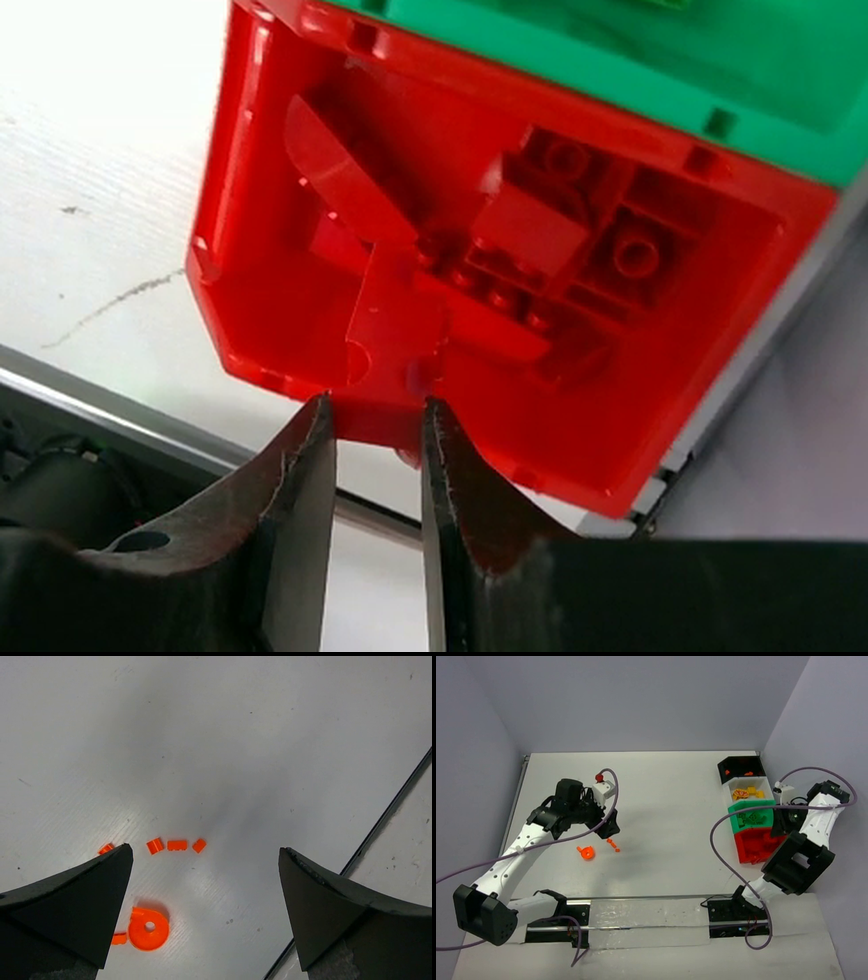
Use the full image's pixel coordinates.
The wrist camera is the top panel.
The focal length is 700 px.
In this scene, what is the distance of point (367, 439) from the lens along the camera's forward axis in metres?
0.13

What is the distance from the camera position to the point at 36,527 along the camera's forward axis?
0.30m

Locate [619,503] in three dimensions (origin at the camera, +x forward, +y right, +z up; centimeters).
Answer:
(22.6, 5.9, -5.7)

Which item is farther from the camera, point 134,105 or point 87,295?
point 87,295

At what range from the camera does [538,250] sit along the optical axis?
0.21 meters

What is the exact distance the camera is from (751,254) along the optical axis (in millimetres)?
187

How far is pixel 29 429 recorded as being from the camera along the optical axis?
0.35m

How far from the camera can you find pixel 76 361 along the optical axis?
0.34 metres

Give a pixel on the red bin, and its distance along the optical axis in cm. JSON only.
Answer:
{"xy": [217, 258], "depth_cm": 25.3}

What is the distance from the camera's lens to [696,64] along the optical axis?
0.707 ft

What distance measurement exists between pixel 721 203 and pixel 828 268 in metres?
0.10

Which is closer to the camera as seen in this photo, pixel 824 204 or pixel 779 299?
pixel 824 204

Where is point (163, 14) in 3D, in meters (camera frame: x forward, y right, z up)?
(0.254, -0.101, 0.117)

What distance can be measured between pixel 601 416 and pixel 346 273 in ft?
0.36

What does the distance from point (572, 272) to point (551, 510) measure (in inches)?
6.01

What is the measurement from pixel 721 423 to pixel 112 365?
29.7cm

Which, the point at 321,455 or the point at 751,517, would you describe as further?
the point at 751,517

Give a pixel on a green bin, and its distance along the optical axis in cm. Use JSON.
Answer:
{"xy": [568, 72], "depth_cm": 16.9}

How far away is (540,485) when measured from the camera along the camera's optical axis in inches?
9.02
